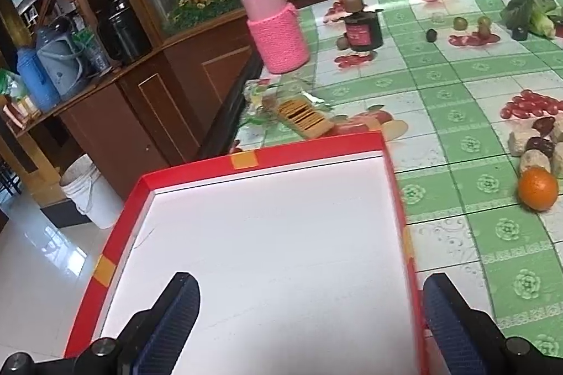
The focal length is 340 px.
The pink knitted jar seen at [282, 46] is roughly 7.6 centimeters across.
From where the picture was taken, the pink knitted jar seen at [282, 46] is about 50.6 centimeters away.
